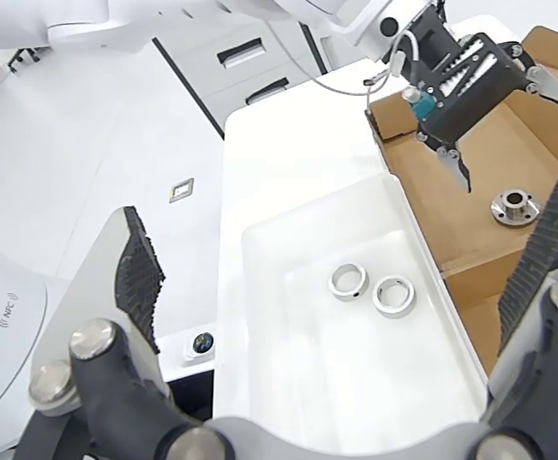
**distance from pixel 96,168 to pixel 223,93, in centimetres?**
161.4

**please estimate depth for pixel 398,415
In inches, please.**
15.9

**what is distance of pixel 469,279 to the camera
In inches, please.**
15.5

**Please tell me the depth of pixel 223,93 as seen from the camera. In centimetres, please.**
117.8

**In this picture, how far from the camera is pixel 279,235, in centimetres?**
52.2

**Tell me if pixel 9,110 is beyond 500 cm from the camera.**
nope

